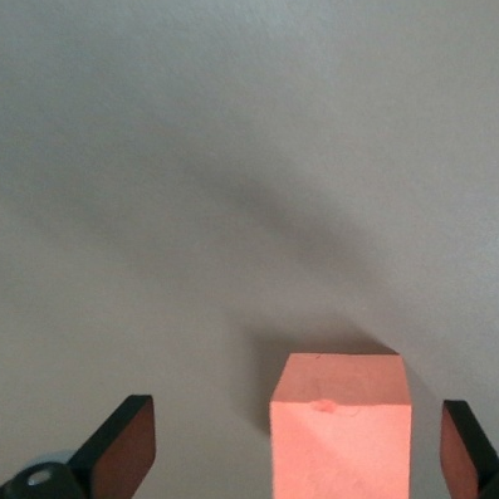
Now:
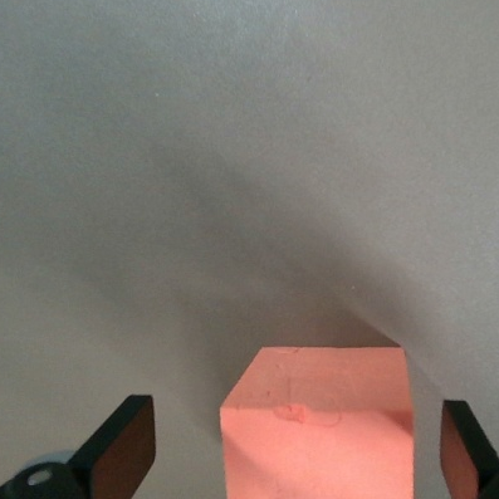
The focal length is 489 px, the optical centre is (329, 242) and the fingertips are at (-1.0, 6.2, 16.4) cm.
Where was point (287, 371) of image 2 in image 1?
[314, 373]
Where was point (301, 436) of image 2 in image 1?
[330, 423]
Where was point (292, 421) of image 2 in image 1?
[324, 412]
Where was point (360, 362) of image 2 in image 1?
[368, 367]
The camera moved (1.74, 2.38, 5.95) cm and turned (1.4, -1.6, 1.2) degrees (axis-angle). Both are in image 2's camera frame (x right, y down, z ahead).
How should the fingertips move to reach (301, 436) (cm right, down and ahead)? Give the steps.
Match in image 1: (330, 423)
Lens distortion: small
Corrected for the turn = (330, 423) rotated by (-1.4, 1.6, -1.2) degrees = (348, 437)
Shift in x = 348 - 301 = 47 px
Pixels from centre = 348 - 329 = 19 px
Depth = (focal length * move right - pixels from centre * move ahead) / shift = (489 * 1.74 - 19 * 5.95) / 47 = (850.86 - 113.05) / 47 = 737.81 / 47 = 15.7 cm
Right of the camera = (x - centre x) * depth / focal length = (301 - 329) * 15.7 / 489 = -0.9 cm
Down from the camera = (y - centre y) * depth / focal length = (436 - 242) * 15.7 / 489 = 6.2 cm
Offset = (right, down, depth) - fingertips = (-0.9, 6.2, 15.7) - (-1.0, 6.2, 16.4) = (0.1, 0.0, -0.7) cm
Between the fingers? yes
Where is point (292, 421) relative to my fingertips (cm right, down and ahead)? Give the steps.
Match in image 1: (324, 412)
Lens distortion: small
Corrected for the turn = (324, 412) rotated by (-1.4, 1.6, -1.2) degrees = (341, 425)
Shift in x = 341 - 292 = 49 px
Pixels from centre = 341 - 329 = 12 px
Depth = (focal length * move right - pixels from centre * move ahead) / shift = (489 * 1.74 - 12 * 5.95) / 49 = (850.86 - 71.4) / 49 = 779.46 / 49 = 15.9 cm
Right of the camera = (x - centre x) * depth / focal length = (292 - 329) * 15.9 / 489 = -1.2 cm
Down from the camera = (y - centre y) * depth / focal length = (421 - 242) * 15.9 / 489 = 5.8 cm
Offset = (right, down, depth) - fingertips = (-1.2, 5.8, 15.9) - (-1.0, 6.2, 16.4) = (-0.2, -0.4, -0.5) cm
Between the fingers? yes
